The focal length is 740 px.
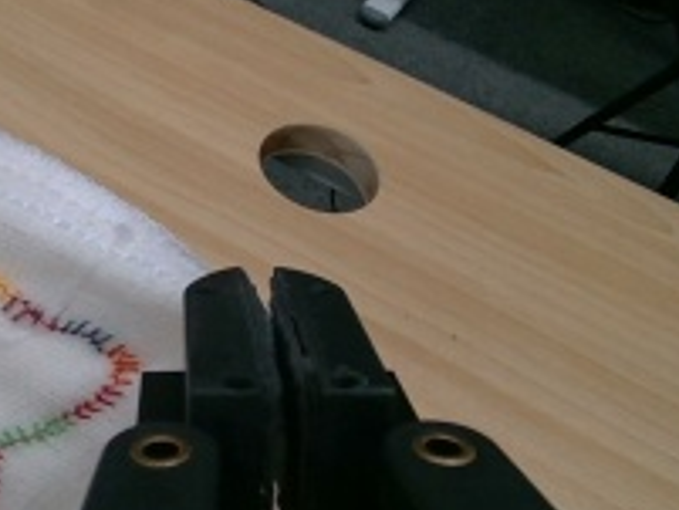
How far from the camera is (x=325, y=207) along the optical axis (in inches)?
11.29

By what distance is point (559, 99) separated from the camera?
1.578m

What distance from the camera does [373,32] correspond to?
1.533 meters

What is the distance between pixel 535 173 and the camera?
0.338 m

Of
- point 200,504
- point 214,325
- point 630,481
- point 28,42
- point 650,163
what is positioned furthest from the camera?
point 650,163

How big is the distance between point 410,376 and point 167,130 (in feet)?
0.434

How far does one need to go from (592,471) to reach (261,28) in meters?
0.231

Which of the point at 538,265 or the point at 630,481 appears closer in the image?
the point at 630,481

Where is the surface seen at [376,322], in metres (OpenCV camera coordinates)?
(0.012, 0.023, 0.258)

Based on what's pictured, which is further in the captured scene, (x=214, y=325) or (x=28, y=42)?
(x=28, y=42)

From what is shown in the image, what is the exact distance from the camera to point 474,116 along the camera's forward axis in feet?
1.153

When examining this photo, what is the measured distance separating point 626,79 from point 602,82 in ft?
0.242

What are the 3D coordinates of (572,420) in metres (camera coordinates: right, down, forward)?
(0.075, 0.055, 0.259)

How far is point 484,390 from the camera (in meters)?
0.255

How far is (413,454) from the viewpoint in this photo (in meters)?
0.071

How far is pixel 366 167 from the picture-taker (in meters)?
0.309

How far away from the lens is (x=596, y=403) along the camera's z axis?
26.7 centimetres

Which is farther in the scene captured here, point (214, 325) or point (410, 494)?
point (214, 325)

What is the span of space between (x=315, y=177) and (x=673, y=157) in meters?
1.367

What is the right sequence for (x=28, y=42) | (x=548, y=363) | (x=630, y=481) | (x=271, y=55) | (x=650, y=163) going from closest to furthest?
1. (x=630, y=481)
2. (x=548, y=363)
3. (x=28, y=42)
4. (x=271, y=55)
5. (x=650, y=163)

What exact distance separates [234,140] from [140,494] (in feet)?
0.795

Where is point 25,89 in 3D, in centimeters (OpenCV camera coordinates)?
(-12.4, -6.6, 27.4)
